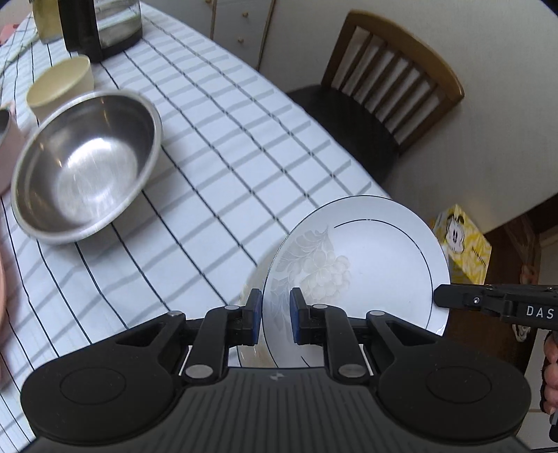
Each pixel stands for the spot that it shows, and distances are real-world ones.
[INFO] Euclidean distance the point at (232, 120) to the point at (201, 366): 12.1 in.
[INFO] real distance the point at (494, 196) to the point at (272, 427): 40.5 in.
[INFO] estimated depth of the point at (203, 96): 12.4 in.
